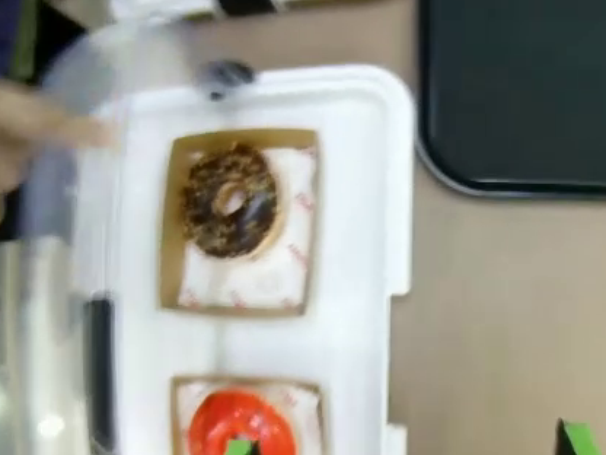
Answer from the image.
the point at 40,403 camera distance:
45 centimeters
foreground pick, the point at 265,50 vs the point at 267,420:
the point at 267,420
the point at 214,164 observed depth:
43 centimeters
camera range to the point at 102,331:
24 centimeters
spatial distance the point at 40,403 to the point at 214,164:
29 centimeters
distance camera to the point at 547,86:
40 centimeters
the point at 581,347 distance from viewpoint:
36 centimeters
